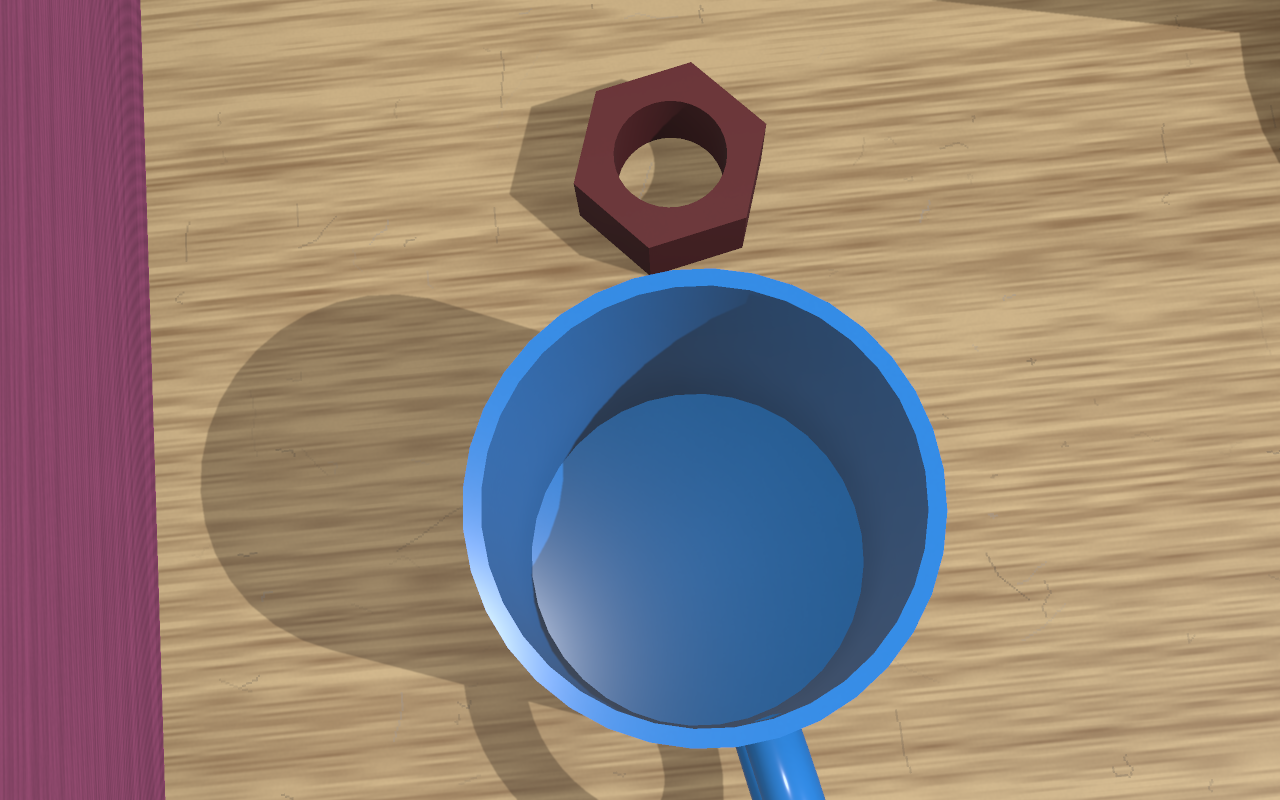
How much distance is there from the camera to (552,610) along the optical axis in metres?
0.30

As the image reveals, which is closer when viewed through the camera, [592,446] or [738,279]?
[738,279]

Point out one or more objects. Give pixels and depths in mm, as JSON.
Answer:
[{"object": "nut", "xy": [651, 119], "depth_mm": 319}]

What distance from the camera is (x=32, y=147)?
0.884 feet

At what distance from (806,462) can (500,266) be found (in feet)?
0.27

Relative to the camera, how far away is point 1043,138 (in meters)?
0.33

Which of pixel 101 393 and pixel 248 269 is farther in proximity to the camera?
pixel 248 269

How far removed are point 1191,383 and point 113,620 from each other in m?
0.24

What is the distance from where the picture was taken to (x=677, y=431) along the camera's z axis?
1.021ft

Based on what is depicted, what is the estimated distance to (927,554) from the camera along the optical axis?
22.4 cm

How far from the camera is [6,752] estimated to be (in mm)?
232

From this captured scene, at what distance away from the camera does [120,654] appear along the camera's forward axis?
28.5cm

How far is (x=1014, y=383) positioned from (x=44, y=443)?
202mm

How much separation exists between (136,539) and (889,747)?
167 mm

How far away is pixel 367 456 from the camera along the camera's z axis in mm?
316

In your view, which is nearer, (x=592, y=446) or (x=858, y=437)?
(x=858, y=437)

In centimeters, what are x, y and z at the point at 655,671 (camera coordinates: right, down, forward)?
(0.3, 5.8, 30.0)

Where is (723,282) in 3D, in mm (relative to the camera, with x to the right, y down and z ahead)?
(14, -20, 234)
